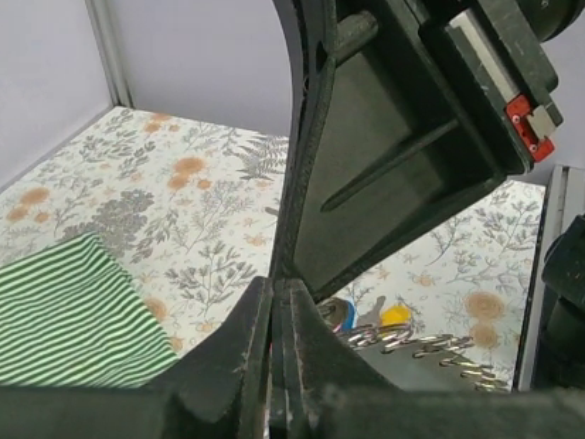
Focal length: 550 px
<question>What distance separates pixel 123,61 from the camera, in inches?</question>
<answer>37.9 inches.</answer>
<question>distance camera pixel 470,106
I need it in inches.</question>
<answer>6.3 inches.</answer>
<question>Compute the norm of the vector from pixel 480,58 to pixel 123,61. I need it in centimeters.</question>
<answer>91.3 centimeters.</answer>
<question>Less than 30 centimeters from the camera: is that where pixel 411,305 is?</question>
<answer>No.</answer>
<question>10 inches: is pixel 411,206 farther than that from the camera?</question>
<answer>No.</answer>
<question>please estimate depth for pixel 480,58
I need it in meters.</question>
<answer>0.153 meters.</answer>
